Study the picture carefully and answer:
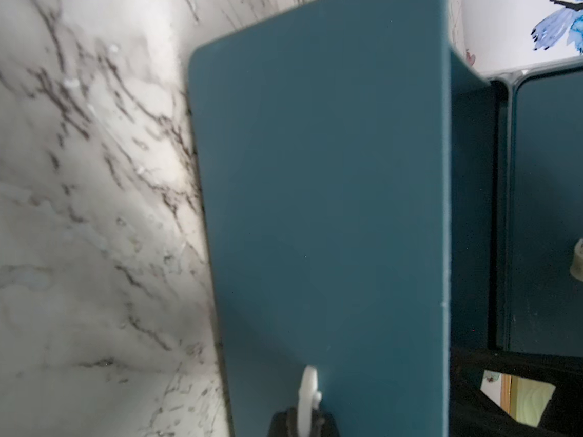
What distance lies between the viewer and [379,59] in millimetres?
71

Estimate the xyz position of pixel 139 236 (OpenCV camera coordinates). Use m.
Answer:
(-0.041, 0.005, 0.094)

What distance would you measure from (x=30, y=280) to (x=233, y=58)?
67 mm

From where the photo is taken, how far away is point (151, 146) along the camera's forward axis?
0.097 metres

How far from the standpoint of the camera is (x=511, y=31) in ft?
1.597

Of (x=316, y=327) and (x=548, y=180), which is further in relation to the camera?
(x=548, y=180)

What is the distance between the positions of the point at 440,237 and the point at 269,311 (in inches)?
2.02

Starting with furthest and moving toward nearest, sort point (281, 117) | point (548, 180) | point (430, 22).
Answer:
point (548, 180)
point (281, 117)
point (430, 22)

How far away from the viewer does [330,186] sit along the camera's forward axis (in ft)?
0.266

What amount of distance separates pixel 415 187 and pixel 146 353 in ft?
0.269

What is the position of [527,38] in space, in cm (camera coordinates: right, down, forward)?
(33.2, -23.6, 48.7)

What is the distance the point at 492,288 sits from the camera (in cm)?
21.1

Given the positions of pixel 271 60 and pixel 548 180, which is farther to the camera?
pixel 548 180

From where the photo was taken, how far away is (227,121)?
0.315ft

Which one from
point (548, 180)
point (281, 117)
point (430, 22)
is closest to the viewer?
point (430, 22)

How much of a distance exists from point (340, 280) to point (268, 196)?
0.091ft

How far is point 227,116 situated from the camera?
0.313 feet

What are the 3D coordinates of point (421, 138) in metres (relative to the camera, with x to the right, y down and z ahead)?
(0.026, -0.015, 0.069)

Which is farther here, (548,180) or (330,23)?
(548,180)

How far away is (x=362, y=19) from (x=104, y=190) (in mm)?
70

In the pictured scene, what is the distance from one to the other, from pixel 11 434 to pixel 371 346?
0.079 meters

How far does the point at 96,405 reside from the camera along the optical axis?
0.085m

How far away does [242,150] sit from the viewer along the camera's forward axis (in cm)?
9.4
